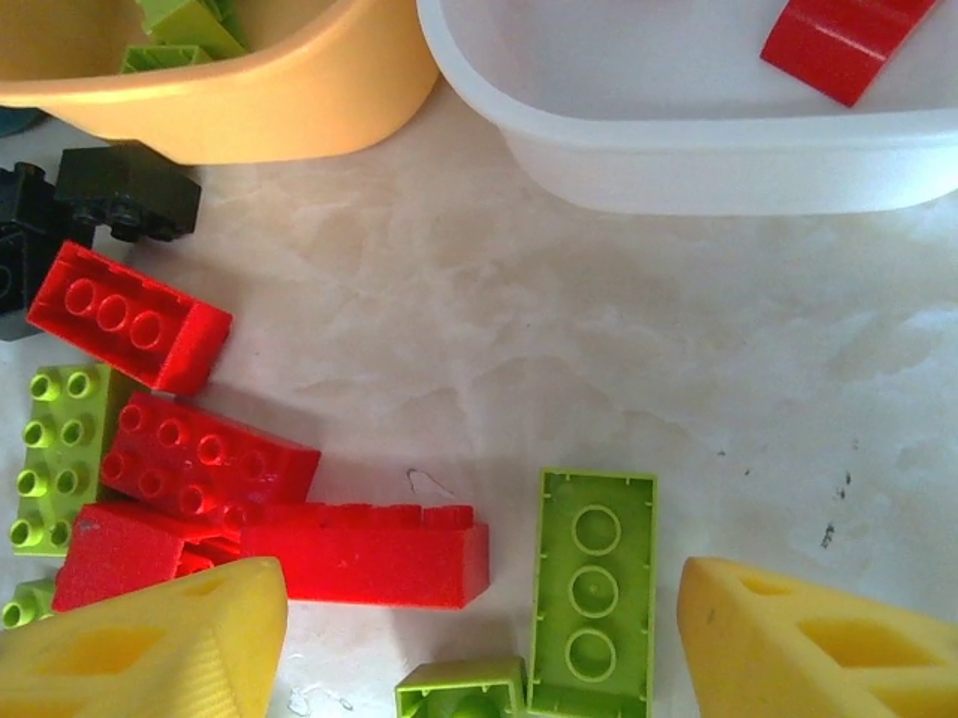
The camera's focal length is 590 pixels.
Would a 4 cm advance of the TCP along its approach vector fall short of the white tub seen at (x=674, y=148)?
yes
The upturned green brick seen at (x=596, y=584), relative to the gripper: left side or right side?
right
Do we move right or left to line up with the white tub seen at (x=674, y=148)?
right
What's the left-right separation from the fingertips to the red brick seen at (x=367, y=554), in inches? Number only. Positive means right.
-1
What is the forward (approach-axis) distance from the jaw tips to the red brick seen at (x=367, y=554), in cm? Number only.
5
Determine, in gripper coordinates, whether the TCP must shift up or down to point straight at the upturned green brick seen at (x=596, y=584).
down
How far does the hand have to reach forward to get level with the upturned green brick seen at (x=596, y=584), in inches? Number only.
2
